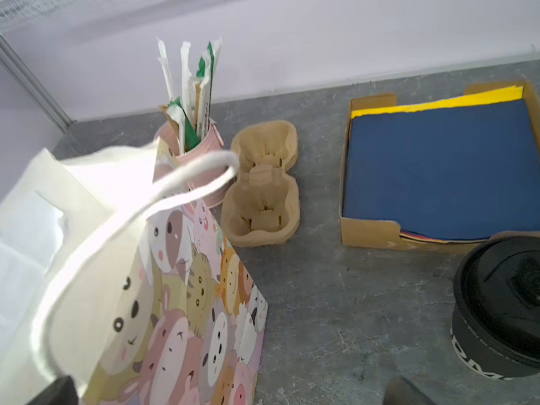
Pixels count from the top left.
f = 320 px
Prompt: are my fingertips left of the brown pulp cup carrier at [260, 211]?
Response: yes

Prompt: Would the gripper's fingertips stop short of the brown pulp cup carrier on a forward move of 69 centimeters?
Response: no

